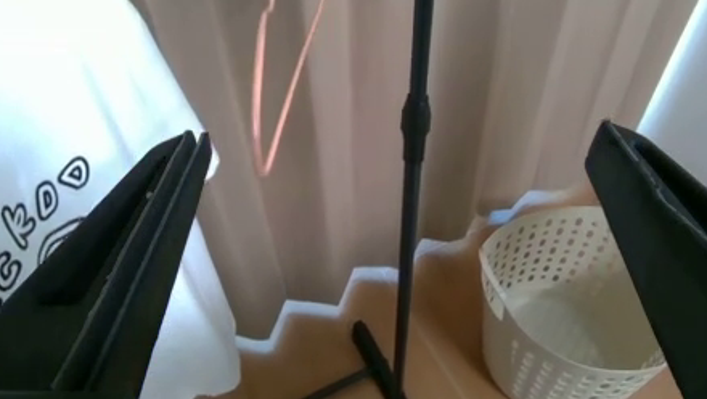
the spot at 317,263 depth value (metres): 1.215
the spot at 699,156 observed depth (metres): 1.322
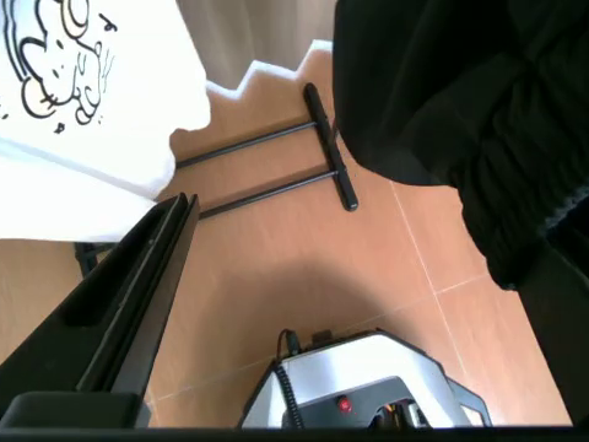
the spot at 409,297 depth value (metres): 1.116
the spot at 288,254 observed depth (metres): 1.129
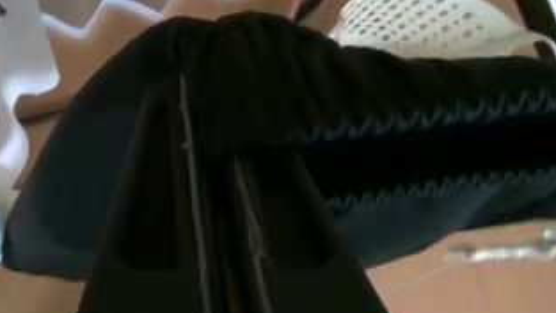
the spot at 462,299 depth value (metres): 1.471
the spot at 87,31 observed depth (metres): 1.246
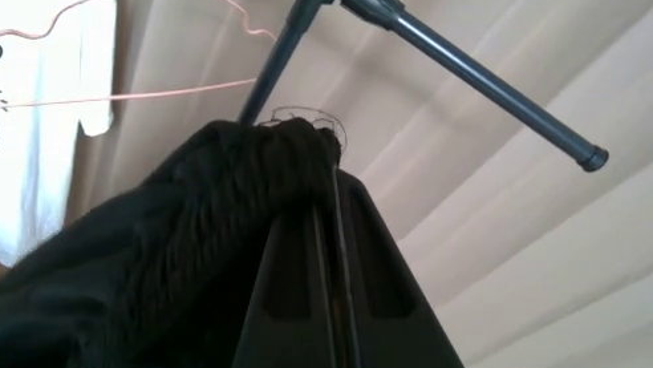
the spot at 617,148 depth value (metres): 0.683
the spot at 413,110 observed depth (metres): 0.708
